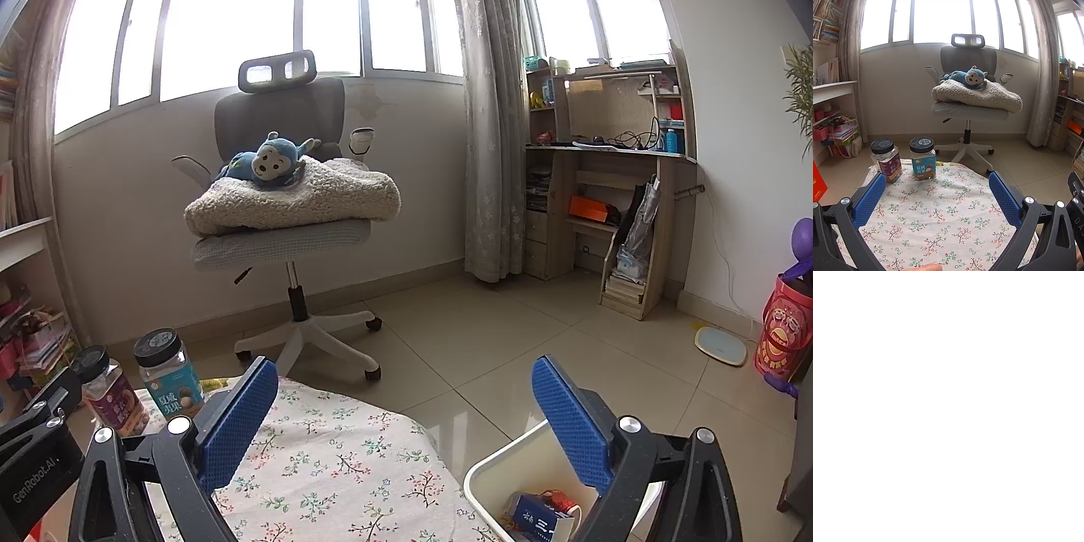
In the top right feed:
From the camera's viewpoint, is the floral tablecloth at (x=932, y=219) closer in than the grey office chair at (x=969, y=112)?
Yes
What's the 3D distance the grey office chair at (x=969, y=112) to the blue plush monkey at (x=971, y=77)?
215 mm
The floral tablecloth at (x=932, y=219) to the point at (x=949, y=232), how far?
73 mm
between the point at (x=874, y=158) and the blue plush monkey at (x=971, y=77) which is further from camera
The blue plush monkey at (x=971, y=77)
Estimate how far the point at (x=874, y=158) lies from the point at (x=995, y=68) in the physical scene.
1094 mm
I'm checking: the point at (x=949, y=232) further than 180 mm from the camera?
Yes
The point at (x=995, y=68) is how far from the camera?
952 mm
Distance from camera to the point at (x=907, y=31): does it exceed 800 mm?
Yes
